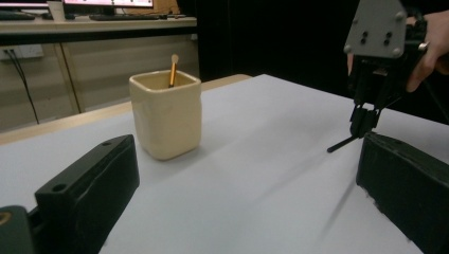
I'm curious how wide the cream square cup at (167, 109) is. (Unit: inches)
approximately 3.8 inches
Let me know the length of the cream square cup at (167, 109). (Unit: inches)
approximately 5.4 inches
